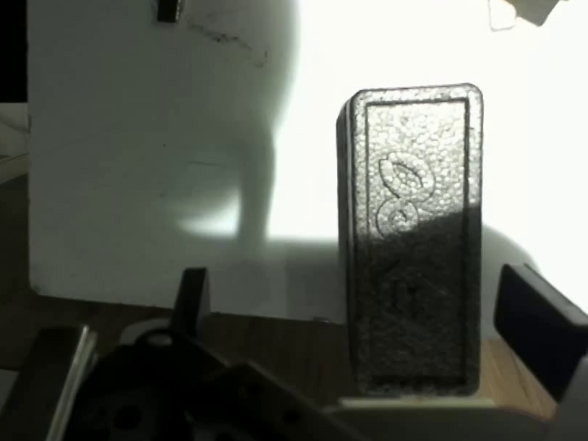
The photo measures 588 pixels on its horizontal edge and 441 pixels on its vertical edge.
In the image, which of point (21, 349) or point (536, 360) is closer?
point (536, 360)

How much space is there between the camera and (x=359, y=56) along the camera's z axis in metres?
0.24

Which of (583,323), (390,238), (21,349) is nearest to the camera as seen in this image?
(583,323)

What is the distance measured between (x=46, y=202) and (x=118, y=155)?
1.79 inches

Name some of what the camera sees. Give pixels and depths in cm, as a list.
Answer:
- white bench [124, 188]: 25.5 cm
- dark duster [413, 241]: 21.3 cm

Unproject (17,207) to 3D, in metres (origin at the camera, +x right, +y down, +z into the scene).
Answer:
(-0.501, -0.024, 0.935)

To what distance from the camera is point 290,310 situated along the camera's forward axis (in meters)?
0.25

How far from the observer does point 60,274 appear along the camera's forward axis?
10.24 inches

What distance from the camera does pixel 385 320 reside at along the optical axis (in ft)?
0.71

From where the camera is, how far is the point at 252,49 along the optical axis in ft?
0.79

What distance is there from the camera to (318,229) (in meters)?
0.25

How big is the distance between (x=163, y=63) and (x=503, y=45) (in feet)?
0.49

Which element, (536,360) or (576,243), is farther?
(576,243)

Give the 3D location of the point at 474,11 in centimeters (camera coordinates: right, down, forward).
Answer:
(7.5, -8.8, 23.0)

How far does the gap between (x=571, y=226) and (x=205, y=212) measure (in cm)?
16.3

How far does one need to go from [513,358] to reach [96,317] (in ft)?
1.45

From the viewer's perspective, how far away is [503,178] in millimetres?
239

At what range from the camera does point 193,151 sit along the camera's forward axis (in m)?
0.25
